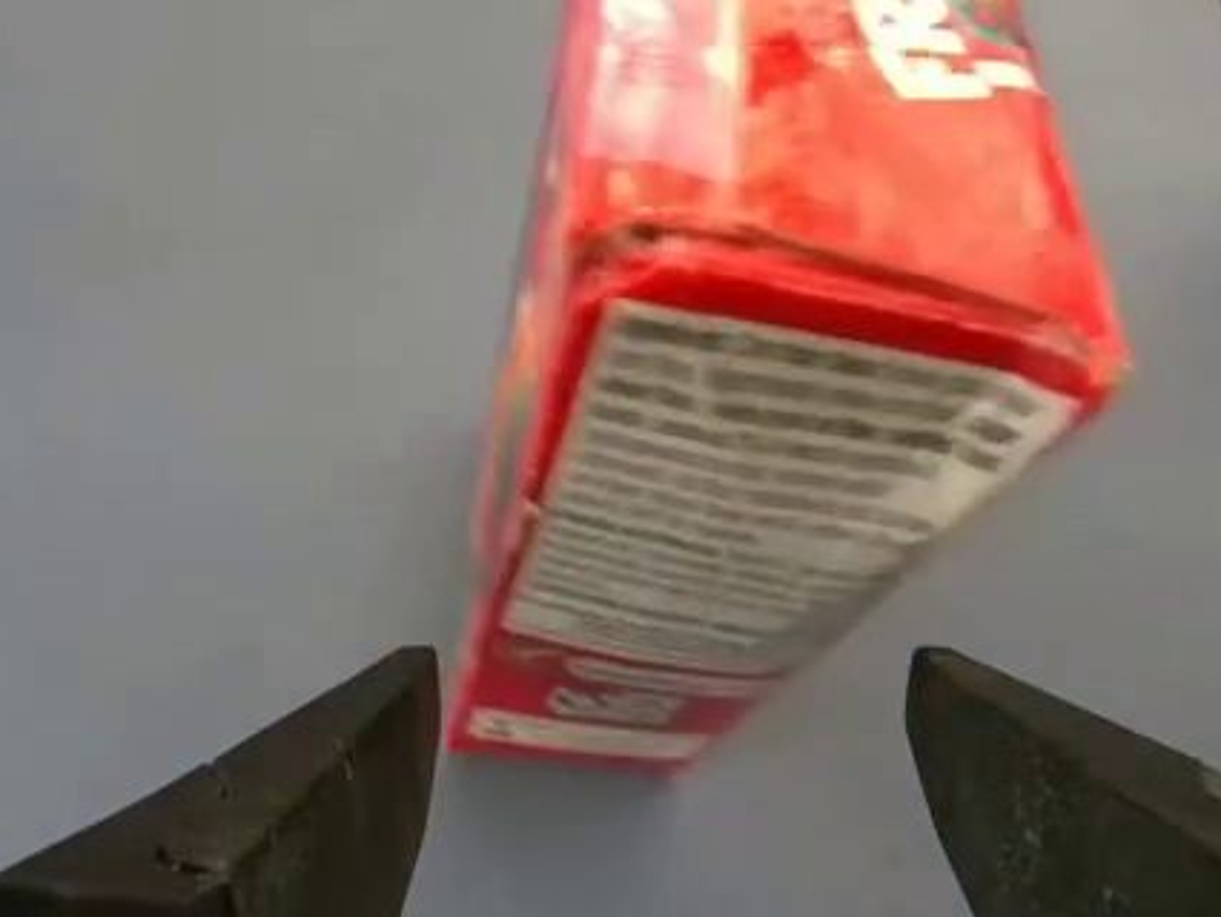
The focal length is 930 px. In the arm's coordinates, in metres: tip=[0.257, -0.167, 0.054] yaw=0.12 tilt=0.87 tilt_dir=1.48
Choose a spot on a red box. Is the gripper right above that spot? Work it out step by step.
Red box: at (849, 110)
Spot straight below the gripper: (678, 686)
Error right in the picture ~ -0.006 m (as if seen from straight overhead; perspective puts the point's pixel right of the landing spot)
Error up in the picture ~ 0.022 m
Picture right, in the arm's axes = (cos(yaw), sin(yaw)) = (cos(0.12), sin(0.12)) = (0.993, 0.120)
Picture up, in the arm's axes = (-sin(yaw), cos(yaw)) = (-0.120, 0.993)
Move = error right * picture right + error up * picture up = -0.006 * (0.993, 0.120) + 0.022 * (-0.120, 0.993) = (-0.009, 0.021) m
New position = tip + move = (0.257, -0.167) + (-0.009, 0.021) = (0.248, -0.146) m
Distance to move = sqrt((-0.009)**2 + 0.021**2) = 0.023 m
Lined up (within 0.02 m)? 0.023 >= 0.02, so no
